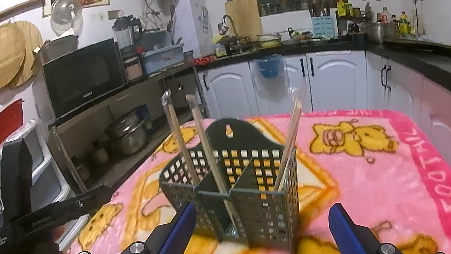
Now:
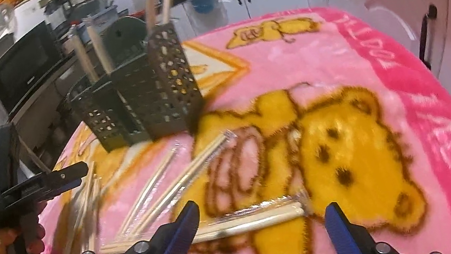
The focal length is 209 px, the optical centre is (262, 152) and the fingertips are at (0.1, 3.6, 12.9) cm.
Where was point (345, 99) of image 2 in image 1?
[416, 246]
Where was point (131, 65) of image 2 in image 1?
[257, 194]
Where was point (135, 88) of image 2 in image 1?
[253, 209]
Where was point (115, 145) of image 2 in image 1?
[200, 233]
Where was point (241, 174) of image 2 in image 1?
out of view
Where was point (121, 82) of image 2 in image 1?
[239, 200]
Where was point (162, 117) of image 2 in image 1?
[268, 235]
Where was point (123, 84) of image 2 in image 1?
[241, 202]
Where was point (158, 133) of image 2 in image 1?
[257, 243]
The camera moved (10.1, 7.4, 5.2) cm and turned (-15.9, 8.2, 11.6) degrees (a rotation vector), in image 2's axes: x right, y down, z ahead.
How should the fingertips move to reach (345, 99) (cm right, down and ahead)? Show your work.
In image 1: (416, 246)
Lens distortion: too large to triangulate
Depth by eye ~ 19.3 cm
Right of the camera ~ 8.4 cm
Down from the camera ~ -5.3 cm
From the fingertips = (right, down, depth) - fingertips = (8.4, -5.3, 19.3) - (0.1, 3.6, 12.9) = (8.3, -8.9, 6.4) cm
Would closing now pinch that exact spot? no
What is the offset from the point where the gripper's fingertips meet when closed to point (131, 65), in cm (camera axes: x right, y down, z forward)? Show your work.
In image 1: (257, 194)
Lens distortion: too large to triangulate
Depth by eye ~ 16.6 cm
Right of the camera ~ -13.1 cm
Down from the camera ~ -8.7 cm
From the fingertips = (right, down, depth) - fingertips = (-13.1, -8.7, 16.6) - (0.1, 3.6, 12.9) = (-13.2, -12.3, 3.7) cm
Would closing now pinch that exact spot? no
